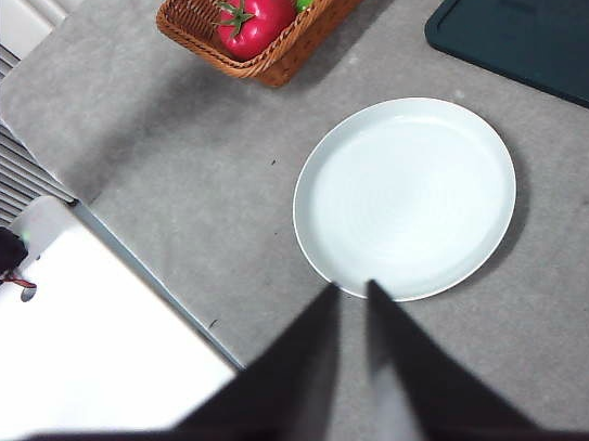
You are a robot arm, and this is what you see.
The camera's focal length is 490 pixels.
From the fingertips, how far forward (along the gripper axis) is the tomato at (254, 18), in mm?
406
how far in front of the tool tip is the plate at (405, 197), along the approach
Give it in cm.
27.1
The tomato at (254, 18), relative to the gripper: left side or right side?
left
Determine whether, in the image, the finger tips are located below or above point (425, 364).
above
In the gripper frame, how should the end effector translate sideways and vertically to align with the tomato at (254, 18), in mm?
96 to the left and 45 up
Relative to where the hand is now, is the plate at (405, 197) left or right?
right
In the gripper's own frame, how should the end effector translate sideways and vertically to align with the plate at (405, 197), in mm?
45 to the right and 90 down
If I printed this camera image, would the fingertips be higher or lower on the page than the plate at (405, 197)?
lower
